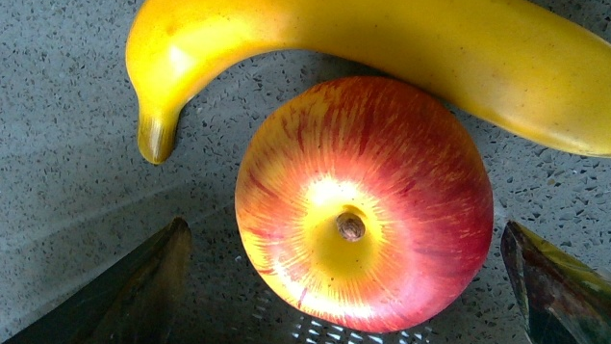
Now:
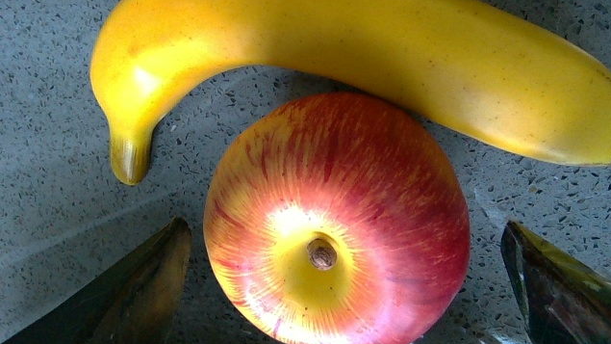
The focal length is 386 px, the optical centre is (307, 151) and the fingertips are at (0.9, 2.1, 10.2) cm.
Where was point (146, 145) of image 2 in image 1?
[173, 125]
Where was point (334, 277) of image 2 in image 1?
[361, 250]
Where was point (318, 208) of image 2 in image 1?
[352, 180]
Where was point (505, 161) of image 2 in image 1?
[525, 153]
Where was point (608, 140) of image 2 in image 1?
out of view
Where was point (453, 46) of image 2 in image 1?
[485, 34]
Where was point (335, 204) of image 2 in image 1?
[368, 176]
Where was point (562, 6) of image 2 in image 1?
[589, 3]
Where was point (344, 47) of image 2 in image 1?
[378, 32]
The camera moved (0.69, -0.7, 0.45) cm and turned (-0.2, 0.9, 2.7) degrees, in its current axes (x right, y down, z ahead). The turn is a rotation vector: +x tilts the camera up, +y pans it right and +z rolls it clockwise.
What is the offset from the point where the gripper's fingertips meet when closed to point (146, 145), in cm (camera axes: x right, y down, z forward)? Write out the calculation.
Match in image 1: (173, 125)
Lens distortion: small
Without the rotation = (173, 125) rotated by (0.2, -0.9, -2.7) degrees = (165, 130)
Disparity in x = 165 - 146 = 19 px
Pixels from centre = 165 - 307 = -142 px
Depth = (focal length · move right - pixels from centre · move ahead) / disparity = (386 · 0.69 - (-142) · 0.45) / 19 = (266.34 - (-63.9)) / 19 = 330.24 / 19 = 17.4 cm
Right of the camera = (x - centre x) · depth / focal length = (146 - 307) · 17.4 / 386 = -7.3 cm
Down from the camera = (y - centre y) · depth / focal length = (145 - 151) · 17.4 / 386 = -0.3 cm
Offset = (right, down, depth) - fingertips = (-7.3, -0.3, 17.4) - (0.9, 2.1, 10.2) = (-8.2, -2.4, 7.2) cm
Between the fingers? no
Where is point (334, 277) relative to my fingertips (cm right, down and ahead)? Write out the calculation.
Match in image 1: (361, 250)
Lens distortion: small
Without the rotation = (361, 250) rotated by (0.2, -0.9, -2.7) degrees = (359, 246)
Disparity in y = 246 - 277 = -31 px
Pixels from centre = 246 - 151 = 95 px
Depth = (focal length · move down - pixels from centre · move ahead) / disparity = (386 · (-0.7) - 95 · 0.45) / (-31) = (-270.2 - 42.75) / (-31) = -312.95 / (-31) = 10.1 cm
Right of the camera = (x - centre x) · depth / focal length = (334 - 307) · 10.1 / 386 = 0.7 cm
Down from the camera = (y - centre y) · depth / focal length = (277 - 151) · 10.1 / 386 = 3.3 cm
Offset = (right, down, depth) - fingertips = (0.7, 3.3, 10.1) - (0.9, 2.1, 10.2) = (-0.2, 1.2, -0.1) cm
Between the fingers? maybe
